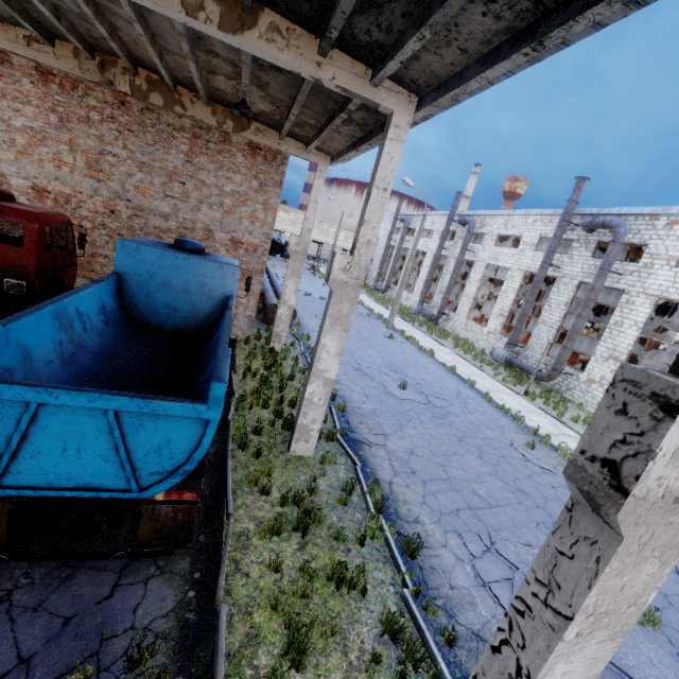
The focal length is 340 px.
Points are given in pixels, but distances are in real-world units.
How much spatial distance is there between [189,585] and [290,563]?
1.52 metres

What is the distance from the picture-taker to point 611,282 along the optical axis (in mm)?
19641

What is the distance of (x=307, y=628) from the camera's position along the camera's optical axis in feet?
14.8

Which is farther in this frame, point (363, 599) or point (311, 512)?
point (311, 512)

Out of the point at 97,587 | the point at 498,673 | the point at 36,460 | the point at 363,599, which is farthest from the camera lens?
the point at 363,599

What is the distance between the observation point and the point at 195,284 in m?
8.67

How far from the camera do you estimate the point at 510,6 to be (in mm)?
3834

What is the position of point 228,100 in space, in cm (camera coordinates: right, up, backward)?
(-350, 756, -1073)

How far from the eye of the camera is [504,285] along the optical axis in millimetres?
27266

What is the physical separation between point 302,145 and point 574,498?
13321 millimetres

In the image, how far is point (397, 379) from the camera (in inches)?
607

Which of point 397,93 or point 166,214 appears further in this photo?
point 166,214

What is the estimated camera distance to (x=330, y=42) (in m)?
5.23

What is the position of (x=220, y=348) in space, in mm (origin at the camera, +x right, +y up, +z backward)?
(-1627, -123, -4629)

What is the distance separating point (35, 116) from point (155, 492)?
1346 cm

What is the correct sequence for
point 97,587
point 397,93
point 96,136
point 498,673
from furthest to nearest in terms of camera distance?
1. point 96,136
2. point 397,93
3. point 97,587
4. point 498,673

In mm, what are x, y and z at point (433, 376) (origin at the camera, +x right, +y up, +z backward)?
(4857, -1893, -17562)

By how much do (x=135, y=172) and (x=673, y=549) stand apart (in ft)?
49.9

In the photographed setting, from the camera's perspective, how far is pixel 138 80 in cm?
1055

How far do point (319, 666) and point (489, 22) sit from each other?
8.29 metres

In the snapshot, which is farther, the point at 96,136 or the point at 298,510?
the point at 96,136

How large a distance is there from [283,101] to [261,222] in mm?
4974

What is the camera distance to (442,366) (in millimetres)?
19875
